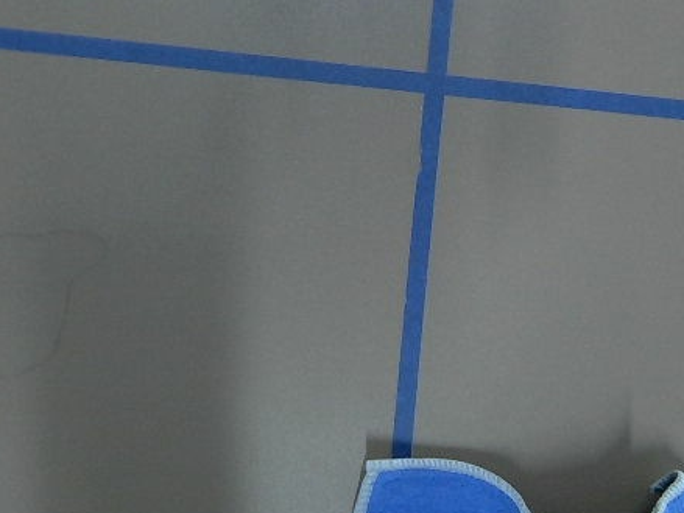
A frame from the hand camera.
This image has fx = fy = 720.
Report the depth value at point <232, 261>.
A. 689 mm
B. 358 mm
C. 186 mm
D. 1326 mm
B
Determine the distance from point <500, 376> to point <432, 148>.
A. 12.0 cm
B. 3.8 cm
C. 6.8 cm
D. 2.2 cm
A
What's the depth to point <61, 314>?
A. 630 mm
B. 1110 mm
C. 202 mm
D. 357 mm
D
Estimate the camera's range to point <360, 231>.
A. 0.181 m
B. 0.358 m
B
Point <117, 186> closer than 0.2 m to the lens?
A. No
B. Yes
A
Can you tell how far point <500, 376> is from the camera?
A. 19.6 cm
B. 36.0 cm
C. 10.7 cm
B
